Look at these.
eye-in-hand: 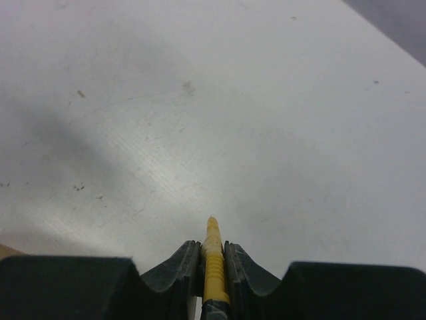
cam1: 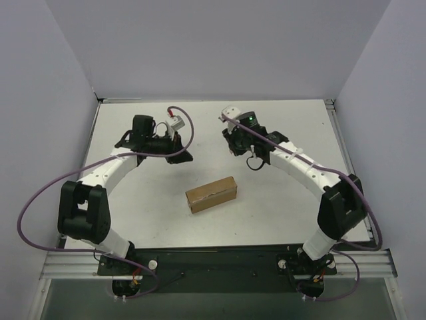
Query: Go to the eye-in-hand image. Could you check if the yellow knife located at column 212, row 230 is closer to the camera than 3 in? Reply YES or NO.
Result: NO
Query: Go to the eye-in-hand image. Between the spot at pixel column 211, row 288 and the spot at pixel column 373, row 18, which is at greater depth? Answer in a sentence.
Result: Between the spot at pixel column 211, row 288 and the spot at pixel column 373, row 18, the greater distance from the camera belongs to the spot at pixel column 373, row 18.
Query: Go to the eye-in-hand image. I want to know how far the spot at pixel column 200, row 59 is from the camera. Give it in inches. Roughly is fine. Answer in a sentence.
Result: From the lens, the spot at pixel column 200, row 59 is about 13 in away.
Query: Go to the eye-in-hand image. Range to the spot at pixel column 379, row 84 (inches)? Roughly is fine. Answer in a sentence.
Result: Relative to the camera, the spot at pixel column 379, row 84 sits at a depth of 14 in.
